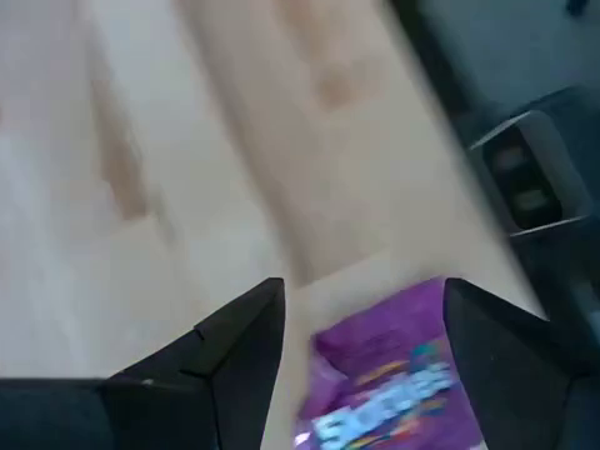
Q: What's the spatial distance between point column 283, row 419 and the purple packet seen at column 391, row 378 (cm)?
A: 4.8 cm
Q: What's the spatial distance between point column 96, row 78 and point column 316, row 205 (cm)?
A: 11.7 cm
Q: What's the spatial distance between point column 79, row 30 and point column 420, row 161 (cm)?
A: 17.1 cm
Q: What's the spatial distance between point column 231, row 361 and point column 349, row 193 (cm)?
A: 12.8 cm
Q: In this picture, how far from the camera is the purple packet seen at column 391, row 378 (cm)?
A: 16.3 cm
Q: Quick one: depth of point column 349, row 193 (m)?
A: 0.184 m
